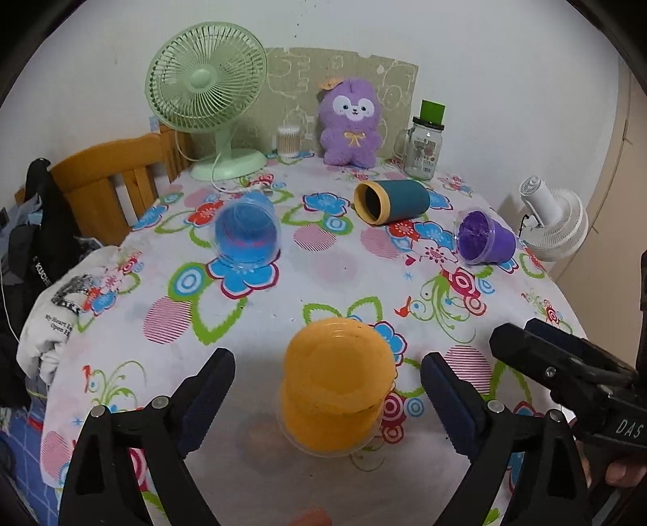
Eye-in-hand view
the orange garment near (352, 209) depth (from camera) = Not in this picture
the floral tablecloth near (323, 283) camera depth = 25.5 centimetres
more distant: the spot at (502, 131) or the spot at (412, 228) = The spot at (502, 131)
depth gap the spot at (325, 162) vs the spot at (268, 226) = 23.6 centimetres
